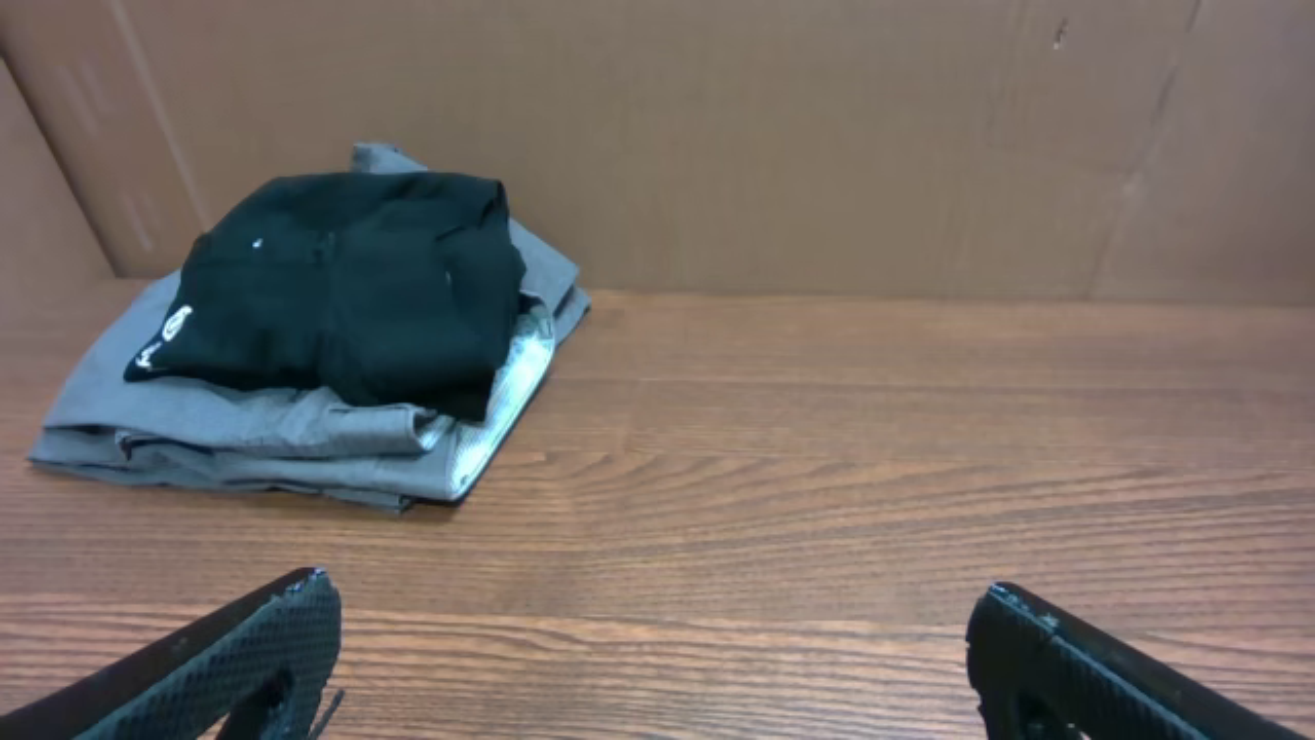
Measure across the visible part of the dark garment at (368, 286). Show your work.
Physical size ≈ 20.3 cm
Endpoints: (185, 264), (519, 304)
Size in the image = √((519 − 185)² + (304 − 264)²) = 336 px
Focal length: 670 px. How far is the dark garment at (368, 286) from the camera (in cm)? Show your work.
Distance from the camera = focal length × physical size / size in the image = 670 × 20.3 / 336 = 40.5 cm
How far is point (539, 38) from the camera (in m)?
0.507
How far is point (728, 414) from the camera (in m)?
0.444
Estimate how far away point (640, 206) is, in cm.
57.6
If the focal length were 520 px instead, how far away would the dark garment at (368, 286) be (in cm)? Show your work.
Distance from the camera = focal length × physical size / size in the image = 520 × 20.3 / 336 = 31.4 cm
